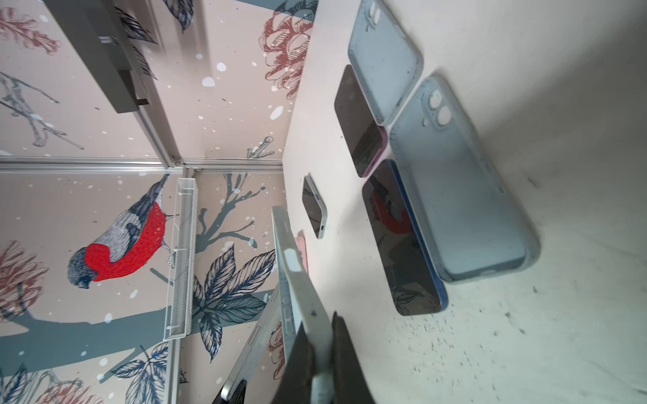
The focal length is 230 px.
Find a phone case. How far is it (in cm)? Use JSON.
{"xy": [479, 239], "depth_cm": 16.2}
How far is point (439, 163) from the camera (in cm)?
19.2
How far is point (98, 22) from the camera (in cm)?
31.7
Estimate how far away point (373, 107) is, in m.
0.276
